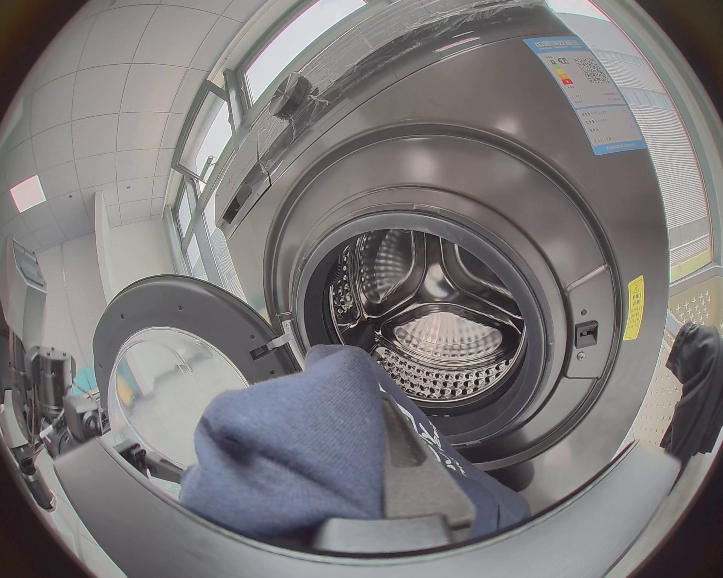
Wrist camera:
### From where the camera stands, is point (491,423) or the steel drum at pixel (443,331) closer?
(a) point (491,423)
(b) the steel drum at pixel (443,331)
a

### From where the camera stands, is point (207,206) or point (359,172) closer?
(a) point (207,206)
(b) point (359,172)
b

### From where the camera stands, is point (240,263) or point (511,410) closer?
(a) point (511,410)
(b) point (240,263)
a

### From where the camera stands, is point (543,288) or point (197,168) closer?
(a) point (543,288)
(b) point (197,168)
a

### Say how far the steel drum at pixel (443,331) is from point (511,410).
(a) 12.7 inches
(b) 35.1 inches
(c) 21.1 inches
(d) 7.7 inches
a

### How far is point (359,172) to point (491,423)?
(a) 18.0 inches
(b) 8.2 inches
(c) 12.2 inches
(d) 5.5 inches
c

